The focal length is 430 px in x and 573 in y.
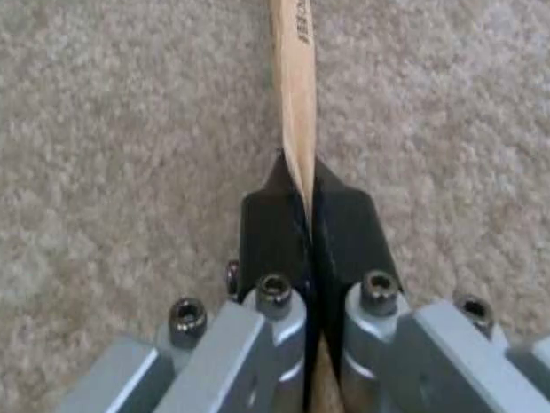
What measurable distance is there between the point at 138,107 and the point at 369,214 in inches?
3.46

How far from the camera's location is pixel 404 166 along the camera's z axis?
0.14 metres

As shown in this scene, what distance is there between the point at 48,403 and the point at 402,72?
0.14 metres

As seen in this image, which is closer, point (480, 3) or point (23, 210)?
point (23, 210)

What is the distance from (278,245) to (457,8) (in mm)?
139

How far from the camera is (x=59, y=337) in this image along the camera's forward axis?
0.11 metres

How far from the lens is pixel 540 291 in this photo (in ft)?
0.40

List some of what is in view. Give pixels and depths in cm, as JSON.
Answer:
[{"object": "floor", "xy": [11, 131], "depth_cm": 14.5}, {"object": "wooden stick", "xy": [291, 24], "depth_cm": 13.7}]

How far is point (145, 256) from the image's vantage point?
12.2cm

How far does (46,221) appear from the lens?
0.13 meters

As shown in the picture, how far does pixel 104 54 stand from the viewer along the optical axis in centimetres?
16.5

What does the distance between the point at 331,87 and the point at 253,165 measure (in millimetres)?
42

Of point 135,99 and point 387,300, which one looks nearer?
point 387,300

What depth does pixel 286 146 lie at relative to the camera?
0.13 m

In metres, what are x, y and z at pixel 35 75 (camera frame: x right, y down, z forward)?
(-0.090, -0.037, 0.158)

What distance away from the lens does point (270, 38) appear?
17.3 cm

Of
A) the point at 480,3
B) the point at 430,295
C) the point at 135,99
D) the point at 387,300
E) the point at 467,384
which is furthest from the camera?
the point at 480,3

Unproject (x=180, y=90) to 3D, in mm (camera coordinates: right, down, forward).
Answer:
(-35, -32, 157)
